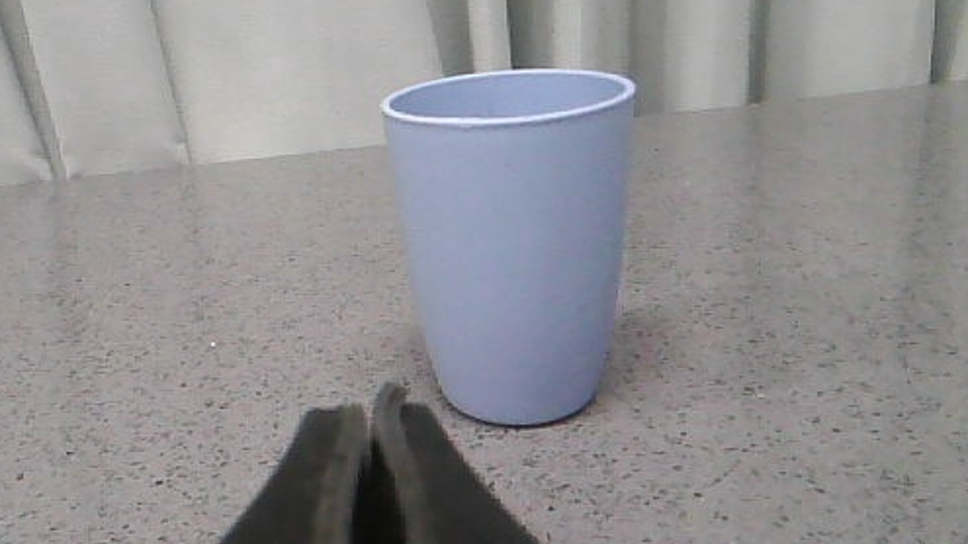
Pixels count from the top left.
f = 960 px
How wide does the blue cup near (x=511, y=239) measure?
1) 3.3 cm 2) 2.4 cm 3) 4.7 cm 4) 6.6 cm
4)
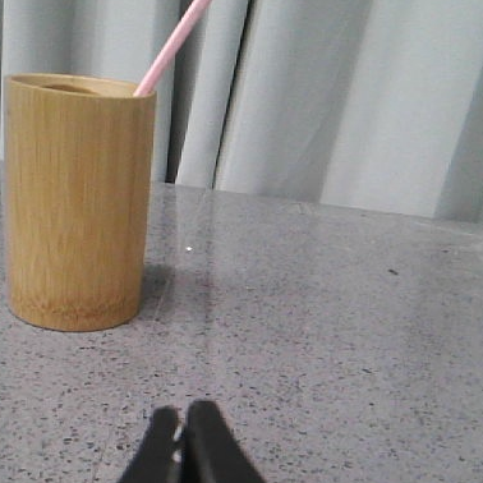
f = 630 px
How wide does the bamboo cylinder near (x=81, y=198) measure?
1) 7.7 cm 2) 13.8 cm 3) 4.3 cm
1)
